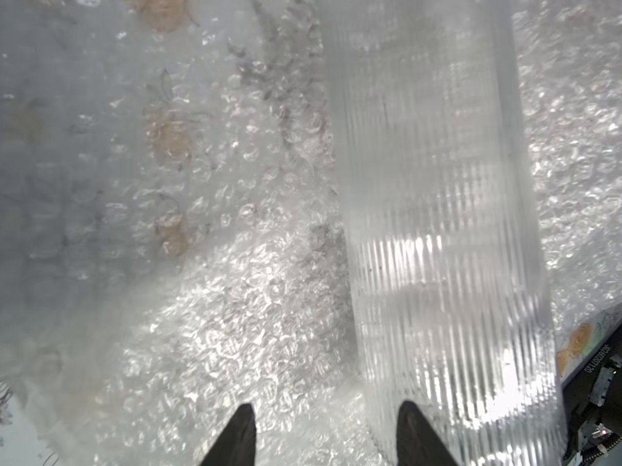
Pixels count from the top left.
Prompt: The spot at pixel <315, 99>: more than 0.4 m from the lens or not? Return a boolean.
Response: False

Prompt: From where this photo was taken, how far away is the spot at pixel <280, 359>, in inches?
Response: 6.6 in

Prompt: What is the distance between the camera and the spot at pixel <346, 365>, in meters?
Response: 0.189 m

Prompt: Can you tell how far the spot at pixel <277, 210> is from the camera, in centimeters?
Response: 15.4 cm

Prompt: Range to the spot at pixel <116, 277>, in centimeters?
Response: 12.9 cm

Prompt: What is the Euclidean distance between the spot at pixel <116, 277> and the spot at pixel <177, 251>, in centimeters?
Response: 2.2 cm

